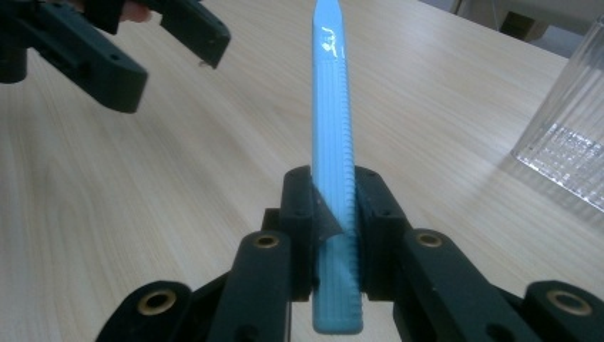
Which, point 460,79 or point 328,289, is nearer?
point 328,289

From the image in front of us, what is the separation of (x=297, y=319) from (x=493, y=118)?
251 mm

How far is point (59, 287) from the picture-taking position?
0.168 metres

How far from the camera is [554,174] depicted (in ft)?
0.751

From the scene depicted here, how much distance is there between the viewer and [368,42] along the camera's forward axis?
37.9 cm

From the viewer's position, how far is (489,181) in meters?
0.231

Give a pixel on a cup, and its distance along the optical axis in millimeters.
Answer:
(570, 136), 209 millimeters

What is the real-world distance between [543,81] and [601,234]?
197mm

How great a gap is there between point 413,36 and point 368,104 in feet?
0.557

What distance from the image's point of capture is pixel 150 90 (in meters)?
0.296

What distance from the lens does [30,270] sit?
0.571 ft

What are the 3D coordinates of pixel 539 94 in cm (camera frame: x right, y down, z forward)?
(24.2, -7.7, 31.3)

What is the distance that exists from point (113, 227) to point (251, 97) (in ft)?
0.528

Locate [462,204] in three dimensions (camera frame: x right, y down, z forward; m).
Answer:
(0.113, 0.024, 0.216)

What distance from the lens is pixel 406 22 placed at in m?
0.425

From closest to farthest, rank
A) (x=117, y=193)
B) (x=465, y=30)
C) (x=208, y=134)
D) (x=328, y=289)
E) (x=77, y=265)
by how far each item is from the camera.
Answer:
(x=328, y=289)
(x=77, y=265)
(x=117, y=193)
(x=208, y=134)
(x=465, y=30)

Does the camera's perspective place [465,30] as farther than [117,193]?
Yes

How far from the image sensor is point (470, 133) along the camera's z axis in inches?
10.57
